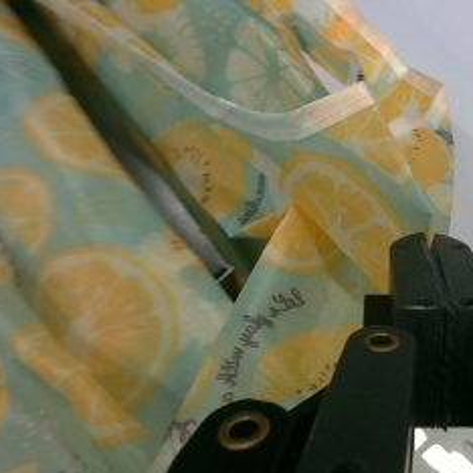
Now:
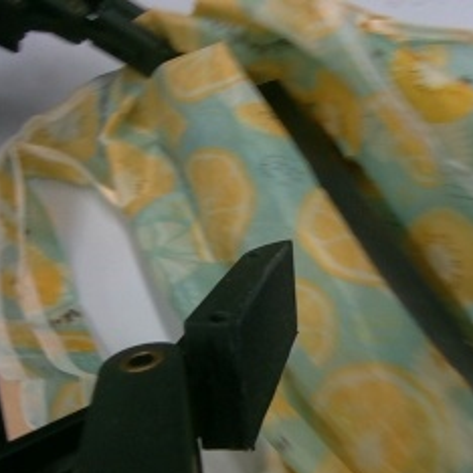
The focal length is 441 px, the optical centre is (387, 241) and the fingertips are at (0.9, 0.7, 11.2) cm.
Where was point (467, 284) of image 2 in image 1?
[219, 196]
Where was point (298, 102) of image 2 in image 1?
[47, 17]
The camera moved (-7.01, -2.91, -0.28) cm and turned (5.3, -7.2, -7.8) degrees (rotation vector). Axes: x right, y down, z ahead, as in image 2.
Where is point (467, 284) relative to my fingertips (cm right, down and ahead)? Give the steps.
Match in image 1: (219, 196)
Lens distortion: small
With the camera's turn undone = (219, 196) rotated by (-5.3, 7.2, 7.8) degrees = (285, 220)
Shift in x = 285 - 467 = -182 px
Pixels from centre = 285 - 387 = -102 px
Depth = (focal length * move right - pixels from centre * move ahead) / shift = (441 * (-7.01) - (-102) * (-0.28)) / (-182) = (-3091.41 - 28.56) / (-182) = -3119.97 / (-182) = 17.1 cm
Right of the camera = (x - centre x) * depth / focal length = (467 - 387) * 17.1 / 441 = 3.1 cm
Down from the camera = (y - centre y) * depth / focal length = (284 - 241) * 17.1 / 441 = 1.7 cm
From the fingertips = (right, down, depth) - fingertips = (3.1, 1.7, 17.1) - (0.9, 0.7, 11.2) = (2.2, 1.0, 5.9) cm
Between the fingers? no
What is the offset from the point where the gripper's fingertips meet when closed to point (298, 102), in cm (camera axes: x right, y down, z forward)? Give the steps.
Match in image 1: (47, 17)
Lens distortion: small
With the camera's turn undone = (47, 17) rotated by (-5.3, 7.2, 7.8) degrees = (166, 46)
Shift in x = 166 - 298 = -132 px
Pixels from centre = 166 - 387 = -221 px
Depth = (focal length * move right - pixels from centre * move ahead) / shift = (441 * (-7.01) - (-221) * (-0.28)) / (-132) = (-3091.41 - 61.88) / (-132) = -3153.29 / (-132) = 23.9 cm
Right of the camera = (x - centre x) * depth / focal length = (298 - 387) * 23.9 / 441 = -4.8 cm
Down from the camera = (y - centre y) * depth / focal length = (102 - 241) * 23.9 / 441 = -7.5 cm
From the fingertips = (right, down, depth) - fingertips = (-4.8, -7.5, 23.9) - (0.9, 0.7, 11.2) = (-5.7, -8.2, 12.7) cm
Between the fingers? no
